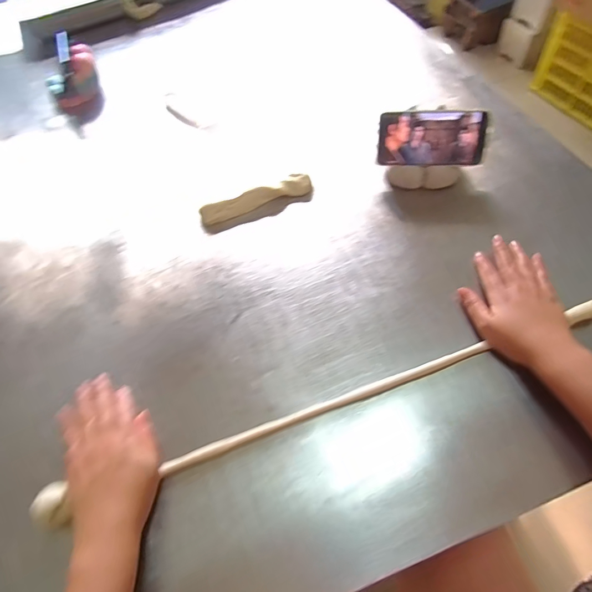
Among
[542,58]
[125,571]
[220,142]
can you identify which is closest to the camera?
[125,571]

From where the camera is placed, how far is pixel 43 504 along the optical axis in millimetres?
368

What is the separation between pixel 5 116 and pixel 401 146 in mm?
780

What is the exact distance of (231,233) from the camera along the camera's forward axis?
22.76 inches

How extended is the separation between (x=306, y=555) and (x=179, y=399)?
0.201 m

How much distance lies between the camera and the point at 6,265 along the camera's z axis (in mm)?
568

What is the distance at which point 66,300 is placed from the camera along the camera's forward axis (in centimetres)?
52.6

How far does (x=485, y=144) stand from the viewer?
0.572m

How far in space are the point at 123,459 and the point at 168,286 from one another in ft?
0.747

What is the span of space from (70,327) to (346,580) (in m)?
0.419

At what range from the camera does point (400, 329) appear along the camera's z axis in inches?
18.76

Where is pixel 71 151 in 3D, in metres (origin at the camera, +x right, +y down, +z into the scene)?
(-0.398, -0.257, 0.709)

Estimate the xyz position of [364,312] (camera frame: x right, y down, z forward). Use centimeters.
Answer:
(8.5, 2.1, 49.2)

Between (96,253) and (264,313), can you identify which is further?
(96,253)

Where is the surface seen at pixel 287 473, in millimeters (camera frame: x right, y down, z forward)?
(-9, 177, 399)

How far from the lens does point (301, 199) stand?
0.612m

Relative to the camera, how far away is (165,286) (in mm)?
531

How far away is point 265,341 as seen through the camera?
48.3 cm

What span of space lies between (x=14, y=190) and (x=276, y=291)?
48.6cm

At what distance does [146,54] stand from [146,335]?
30.44 inches

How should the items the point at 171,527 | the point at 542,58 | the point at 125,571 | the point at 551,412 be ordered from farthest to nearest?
the point at 542,58
the point at 551,412
the point at 171,527
the point at 125,571

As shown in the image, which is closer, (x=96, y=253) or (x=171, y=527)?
(x=171, y=527)
